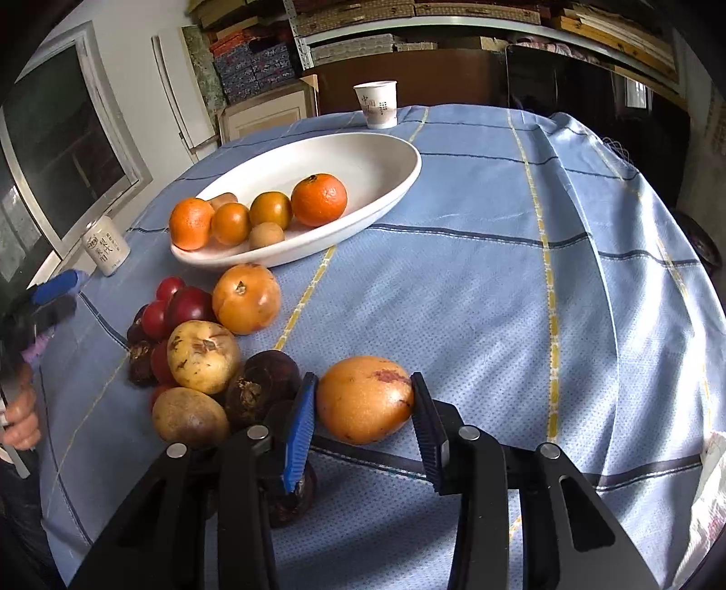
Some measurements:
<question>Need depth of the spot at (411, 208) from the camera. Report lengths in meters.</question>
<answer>~0.230 meters</answer>
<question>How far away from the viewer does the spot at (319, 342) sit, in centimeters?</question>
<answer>~16.2 centimeters</answer>
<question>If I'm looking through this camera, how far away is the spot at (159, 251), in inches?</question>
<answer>~11.7 inches</answer>
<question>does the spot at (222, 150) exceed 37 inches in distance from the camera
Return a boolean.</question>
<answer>False</answer>
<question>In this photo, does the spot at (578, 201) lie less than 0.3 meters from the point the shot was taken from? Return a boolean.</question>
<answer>True</answer>
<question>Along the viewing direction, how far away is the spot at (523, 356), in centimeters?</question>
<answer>~13.1 centimeters</answer>
